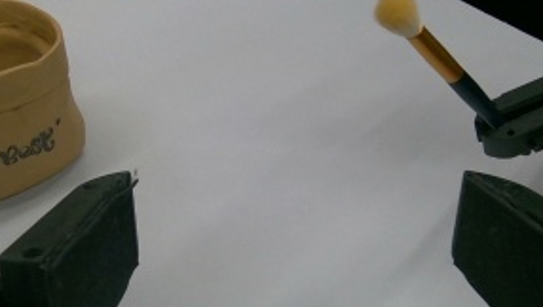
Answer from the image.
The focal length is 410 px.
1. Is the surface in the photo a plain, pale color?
Yes, it is.
2. Measure how much further back pixel (x=141, y=141) is relative to the brush at (x=431, y=44). No need to be exact. Reply in plain English.
Pixel (x=141, y=141) is farther by 113 mm.
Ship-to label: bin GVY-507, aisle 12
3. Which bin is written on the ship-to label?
GVY-507
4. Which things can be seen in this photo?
A tan pot with dark writing, a brush with pale bristles, black gripper parts and a pale surface.
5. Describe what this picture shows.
A black gripper holds a small brush above a pale surface, with a tan container off to the left and two dark jaws at the lower edges.
6. Quick check: how far is the brush at (x=431, y=44) from pixel (x=141, y=141)? No need to be exact. Reply in plain English.
182 mm
7. From where this photo was taken, how far away is pixel (x=261, y=190)? No need to be exact. Reply in plain English.
Close to 252 mm.
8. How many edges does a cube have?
Twelve edges.
